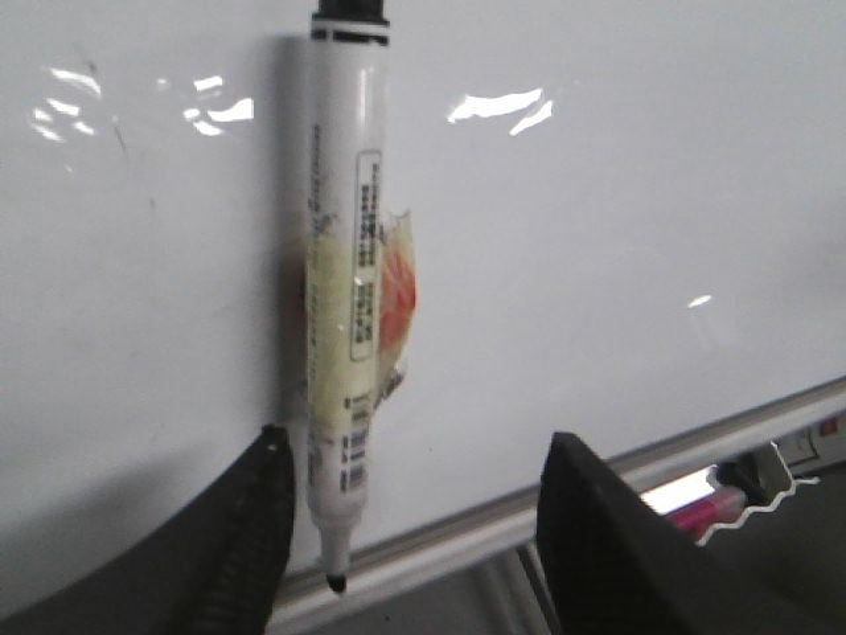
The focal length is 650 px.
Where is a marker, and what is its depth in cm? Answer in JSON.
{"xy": [348, 29], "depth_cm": 12.1}
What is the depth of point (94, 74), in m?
0.125
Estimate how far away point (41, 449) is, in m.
0.141
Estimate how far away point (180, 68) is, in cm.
13.2
